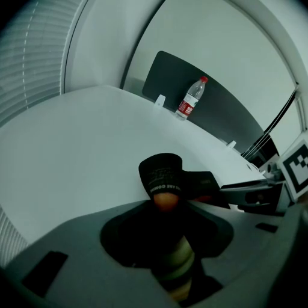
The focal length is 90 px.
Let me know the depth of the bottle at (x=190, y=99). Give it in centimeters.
33.7 centimeters.
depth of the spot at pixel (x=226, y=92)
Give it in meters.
0.308 meters.
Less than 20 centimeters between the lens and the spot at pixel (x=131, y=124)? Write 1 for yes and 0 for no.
0
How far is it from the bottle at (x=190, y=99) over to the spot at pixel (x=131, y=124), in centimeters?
28.1 centimeters.
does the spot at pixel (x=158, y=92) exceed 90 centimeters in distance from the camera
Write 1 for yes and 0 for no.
0
